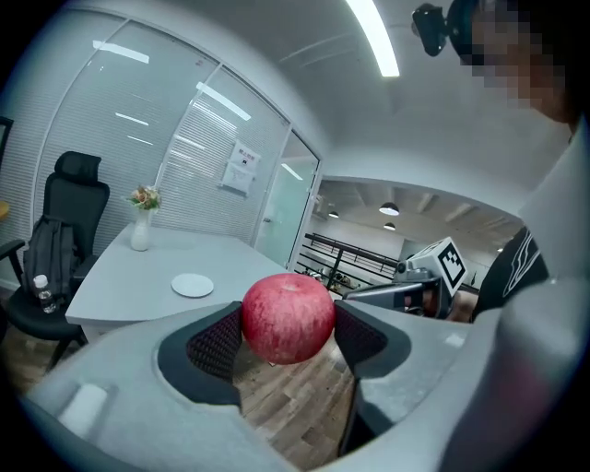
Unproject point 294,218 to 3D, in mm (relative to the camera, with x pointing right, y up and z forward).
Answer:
(0, 268, 2319)

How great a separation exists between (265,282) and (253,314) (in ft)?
0.073

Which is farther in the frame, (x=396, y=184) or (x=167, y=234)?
(x=396, y=184)

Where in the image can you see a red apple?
(287, 319)

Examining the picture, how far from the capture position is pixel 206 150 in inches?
39.94

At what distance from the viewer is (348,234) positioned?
6116 millimetres

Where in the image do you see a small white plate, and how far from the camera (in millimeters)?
(194,286), 425 millimeters

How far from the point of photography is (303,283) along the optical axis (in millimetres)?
92

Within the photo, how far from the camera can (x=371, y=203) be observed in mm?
5497

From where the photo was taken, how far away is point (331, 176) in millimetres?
2412

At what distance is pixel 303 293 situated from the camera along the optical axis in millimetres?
83

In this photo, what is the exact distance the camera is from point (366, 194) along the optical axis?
5366 millimetres

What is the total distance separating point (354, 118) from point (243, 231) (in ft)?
10.008

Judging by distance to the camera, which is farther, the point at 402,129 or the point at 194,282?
the point at 402,129

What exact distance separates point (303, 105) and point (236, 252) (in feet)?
7.483

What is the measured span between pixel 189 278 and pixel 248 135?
1.482 m

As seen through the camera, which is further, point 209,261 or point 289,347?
point 209,261

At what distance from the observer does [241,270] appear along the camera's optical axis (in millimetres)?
726

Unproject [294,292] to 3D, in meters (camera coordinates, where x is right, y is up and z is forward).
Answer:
(0.000, -0.036, 0.082)
